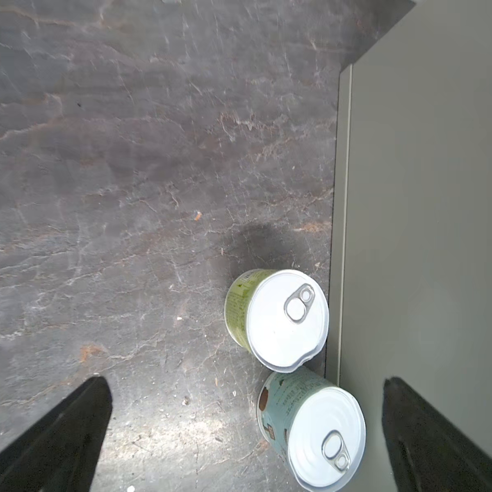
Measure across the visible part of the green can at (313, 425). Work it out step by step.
Physical span ≈ 7.6 cm
Opposite edges: (277, 452), (352, 396)
Span in pixels = √((352 - 277)² + (452 - 396)²) = 94 px
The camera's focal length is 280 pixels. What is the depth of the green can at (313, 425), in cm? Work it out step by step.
Distance = focal length × physical span / span in pixels = 280 × 7.6 / 94 = 22.6 cm
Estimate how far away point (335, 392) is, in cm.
23.1
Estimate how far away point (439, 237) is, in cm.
20.5
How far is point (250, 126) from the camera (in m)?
0.292
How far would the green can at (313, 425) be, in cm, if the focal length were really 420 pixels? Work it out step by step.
Distance = focal length × physical span / span in pixels = 420 × 7.6 / 94 = 34.0 cm
